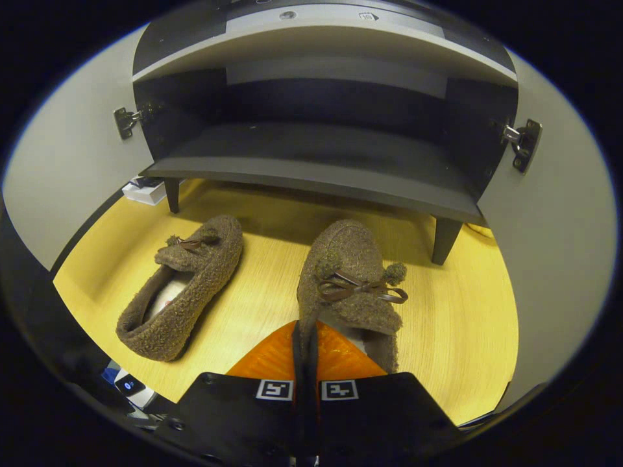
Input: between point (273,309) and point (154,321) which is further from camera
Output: Point (273,309), I'd say.
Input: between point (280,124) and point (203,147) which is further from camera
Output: Point (280,124), I'd say.
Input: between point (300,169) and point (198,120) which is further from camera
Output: Point (198,120), I'd say.
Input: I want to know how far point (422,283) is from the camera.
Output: 24 centimetres from the camera.
